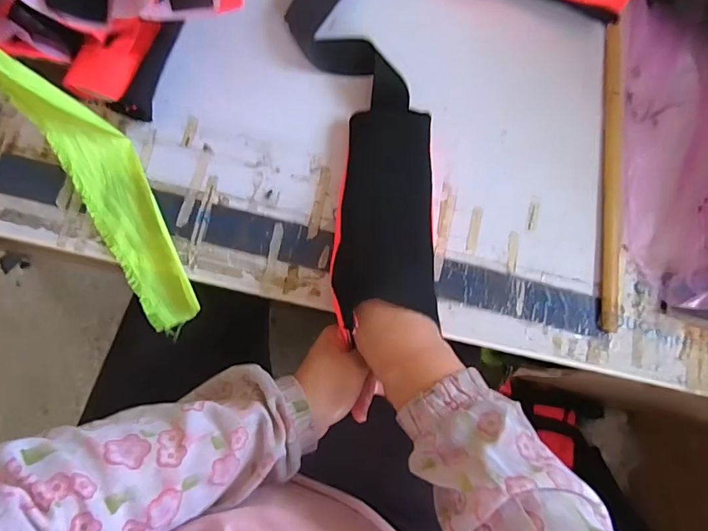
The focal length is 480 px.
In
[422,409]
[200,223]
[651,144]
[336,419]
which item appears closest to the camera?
[422,409]

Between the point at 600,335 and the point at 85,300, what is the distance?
1.071 m

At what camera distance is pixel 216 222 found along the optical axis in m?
0.442

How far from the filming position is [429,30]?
1.619 ft

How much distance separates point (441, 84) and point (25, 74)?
366mm

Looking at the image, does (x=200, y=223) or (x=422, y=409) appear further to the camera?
(x=200, y=223)

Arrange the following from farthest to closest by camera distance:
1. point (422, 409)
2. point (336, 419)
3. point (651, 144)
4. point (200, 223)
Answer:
point (651, 144) > point (200, 223) > point (336, 419) > point (422, 409)

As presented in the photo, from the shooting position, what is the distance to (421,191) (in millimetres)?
447

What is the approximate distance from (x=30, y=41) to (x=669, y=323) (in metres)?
0.635

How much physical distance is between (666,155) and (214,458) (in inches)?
20.07

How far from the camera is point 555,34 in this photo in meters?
0.509

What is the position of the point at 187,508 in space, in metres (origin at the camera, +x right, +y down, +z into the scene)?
(-0.114, 0.163, 0.327)

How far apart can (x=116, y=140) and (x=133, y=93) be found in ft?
0.165

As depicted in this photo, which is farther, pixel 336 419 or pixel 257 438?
pixel 336 419

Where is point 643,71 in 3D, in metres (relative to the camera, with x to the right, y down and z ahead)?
(0.304, -0.205, 0.511)

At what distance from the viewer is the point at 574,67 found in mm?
507

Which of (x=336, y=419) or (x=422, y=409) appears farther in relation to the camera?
(x=336, y=419)

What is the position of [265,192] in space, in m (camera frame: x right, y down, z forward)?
(-0.086, -0.071, 0.452)

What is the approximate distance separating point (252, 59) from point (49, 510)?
40.0 centimetres

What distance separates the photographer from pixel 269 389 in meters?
0.360

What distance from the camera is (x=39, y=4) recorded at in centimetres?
29.5

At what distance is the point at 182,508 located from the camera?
325 mm

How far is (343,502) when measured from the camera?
1.343 feet
